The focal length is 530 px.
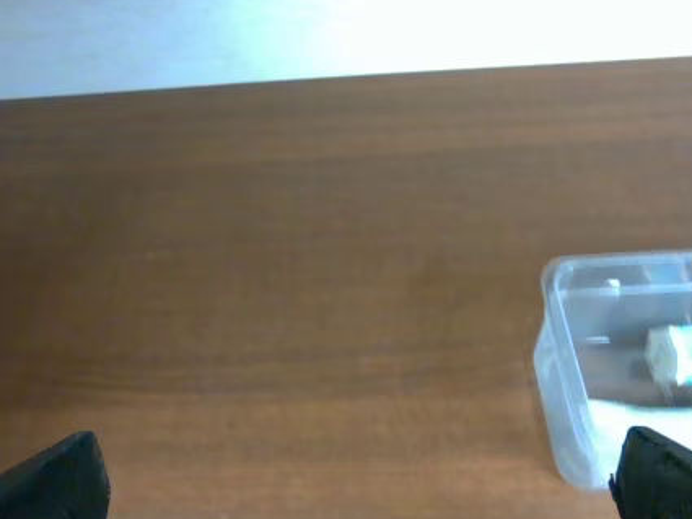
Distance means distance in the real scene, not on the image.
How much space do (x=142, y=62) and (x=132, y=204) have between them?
225 mm

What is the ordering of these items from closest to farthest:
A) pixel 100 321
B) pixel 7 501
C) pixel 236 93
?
1. pixel 7 501
2. pixel 100 321
3. pixel 236 93

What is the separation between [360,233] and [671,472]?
0.431 meters

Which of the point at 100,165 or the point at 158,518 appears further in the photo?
the point at 100,165

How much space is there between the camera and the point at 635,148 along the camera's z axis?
0.546 meters

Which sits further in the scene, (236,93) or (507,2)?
(236,93)

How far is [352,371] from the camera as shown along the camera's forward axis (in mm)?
413

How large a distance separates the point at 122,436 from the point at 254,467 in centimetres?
10.5

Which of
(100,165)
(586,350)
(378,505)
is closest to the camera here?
(378,505)

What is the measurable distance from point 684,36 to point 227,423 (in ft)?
2.229

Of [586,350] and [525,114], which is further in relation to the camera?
[525,114]

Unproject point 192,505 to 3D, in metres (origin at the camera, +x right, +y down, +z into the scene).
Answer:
(-0.104, 0.168, 0.360)

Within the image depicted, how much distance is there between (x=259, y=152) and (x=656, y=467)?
0.552m

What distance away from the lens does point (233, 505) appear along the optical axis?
35.8 cm

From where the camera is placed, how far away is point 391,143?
0.582 m

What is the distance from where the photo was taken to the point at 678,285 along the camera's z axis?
0.347 meters

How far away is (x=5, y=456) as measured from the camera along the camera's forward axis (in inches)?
15.51

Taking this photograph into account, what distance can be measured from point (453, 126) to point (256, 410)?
14.83 inches

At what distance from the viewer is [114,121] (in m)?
0.649

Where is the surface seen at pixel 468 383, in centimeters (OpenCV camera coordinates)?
(9.4, 9.5, 39.8)

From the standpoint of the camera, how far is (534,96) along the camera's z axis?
2.015 ft

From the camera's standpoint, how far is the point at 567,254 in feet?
1.531

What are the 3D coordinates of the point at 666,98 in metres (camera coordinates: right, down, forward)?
(0.370, -0.186, 0.595)
